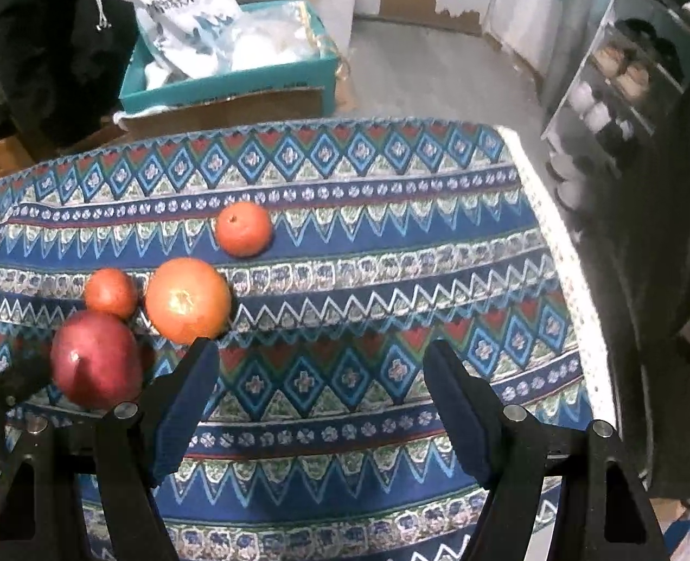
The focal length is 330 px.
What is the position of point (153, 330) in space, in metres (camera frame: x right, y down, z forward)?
(-0.157, 0.044, 0.243)

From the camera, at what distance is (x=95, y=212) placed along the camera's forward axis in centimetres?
26.9

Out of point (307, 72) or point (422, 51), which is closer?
point (307, 72)

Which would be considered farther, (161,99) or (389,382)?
(161,99)

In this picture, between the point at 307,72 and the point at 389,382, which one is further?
the point at 307,72

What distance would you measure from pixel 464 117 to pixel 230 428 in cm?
111.5

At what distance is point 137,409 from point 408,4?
1.80 meters

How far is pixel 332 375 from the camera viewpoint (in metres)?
0.25

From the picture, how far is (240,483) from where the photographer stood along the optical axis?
0.634ft

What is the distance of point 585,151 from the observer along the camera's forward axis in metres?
0.84

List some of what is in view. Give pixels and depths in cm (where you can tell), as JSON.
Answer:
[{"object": "red apple", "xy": [95, 367], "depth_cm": 16.4}, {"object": "shoe rack", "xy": [623, 87]}, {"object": "large orange", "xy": [186, 299], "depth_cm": 20.7}, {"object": "teal box", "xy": [226, 76], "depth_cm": 40.3}]

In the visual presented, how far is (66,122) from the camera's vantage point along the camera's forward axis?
0.57 meters

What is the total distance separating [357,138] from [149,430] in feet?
1.03

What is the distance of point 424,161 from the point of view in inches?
12.81

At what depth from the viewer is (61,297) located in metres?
0.23

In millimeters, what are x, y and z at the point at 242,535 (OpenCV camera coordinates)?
(-64, 171, 168)

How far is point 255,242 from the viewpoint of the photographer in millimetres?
255

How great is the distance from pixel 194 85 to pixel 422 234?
1.291 feet
